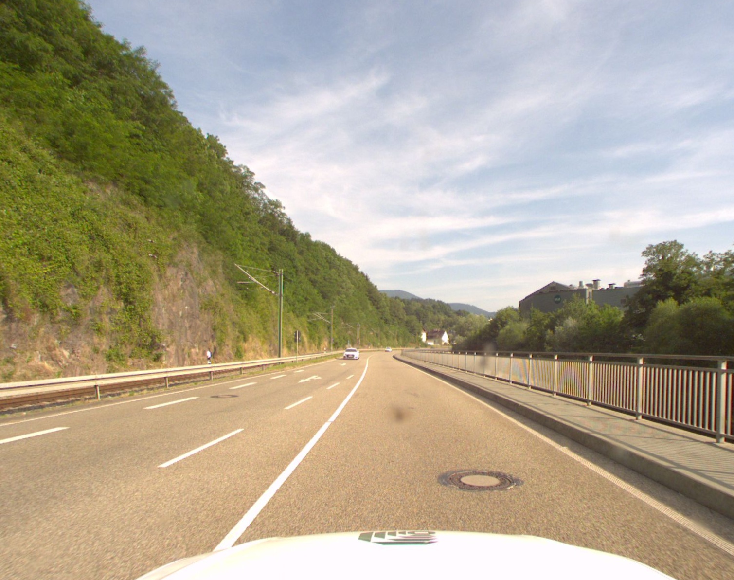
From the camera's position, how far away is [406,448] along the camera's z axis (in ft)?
21.5

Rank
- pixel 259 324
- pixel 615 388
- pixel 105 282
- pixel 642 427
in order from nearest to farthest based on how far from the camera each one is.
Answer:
pixel 642 427, pixel 615 388, pixel 105 282, pixel 259 324

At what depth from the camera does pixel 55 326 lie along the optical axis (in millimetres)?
22348

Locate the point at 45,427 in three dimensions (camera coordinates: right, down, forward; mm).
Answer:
(-6037, 2595, 8959)

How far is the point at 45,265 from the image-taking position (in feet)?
73.8

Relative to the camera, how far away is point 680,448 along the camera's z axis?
5.42 m

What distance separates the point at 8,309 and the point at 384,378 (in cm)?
1567

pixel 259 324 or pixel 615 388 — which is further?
pixel 259 324

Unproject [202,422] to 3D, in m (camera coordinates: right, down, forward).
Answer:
(-3.24, 2.61, 9.26)

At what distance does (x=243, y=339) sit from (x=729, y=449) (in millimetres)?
49743

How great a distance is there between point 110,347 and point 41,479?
23003 millimetres

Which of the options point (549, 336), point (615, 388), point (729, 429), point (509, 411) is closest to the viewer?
point (729, 429)

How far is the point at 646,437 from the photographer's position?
614cm

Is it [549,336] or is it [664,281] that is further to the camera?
[549,336]

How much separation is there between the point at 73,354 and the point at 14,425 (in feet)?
49.9

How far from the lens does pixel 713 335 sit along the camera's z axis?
127ft

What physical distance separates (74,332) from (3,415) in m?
14.5

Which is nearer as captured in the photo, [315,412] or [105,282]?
[315,412]

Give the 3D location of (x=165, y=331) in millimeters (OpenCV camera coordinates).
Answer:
(-13601, 2933, 32677)

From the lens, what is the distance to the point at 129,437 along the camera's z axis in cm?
791

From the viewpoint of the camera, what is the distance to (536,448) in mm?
6393

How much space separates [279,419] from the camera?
9545mm

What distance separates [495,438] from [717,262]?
55.6m
